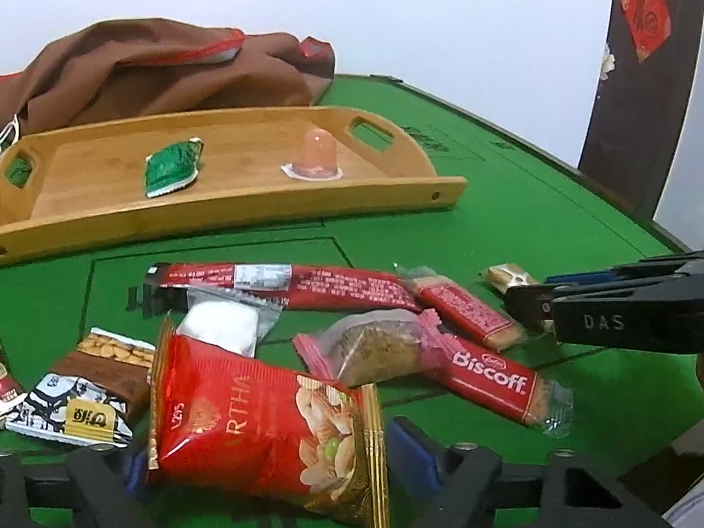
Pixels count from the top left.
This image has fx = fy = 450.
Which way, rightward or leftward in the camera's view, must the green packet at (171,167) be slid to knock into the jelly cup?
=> rightward
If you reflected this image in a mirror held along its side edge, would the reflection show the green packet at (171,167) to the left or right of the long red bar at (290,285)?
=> right
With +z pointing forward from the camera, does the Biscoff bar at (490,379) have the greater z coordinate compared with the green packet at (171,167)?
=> no
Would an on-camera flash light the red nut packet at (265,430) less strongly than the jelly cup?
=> no
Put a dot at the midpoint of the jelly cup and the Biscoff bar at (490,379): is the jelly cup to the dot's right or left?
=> left
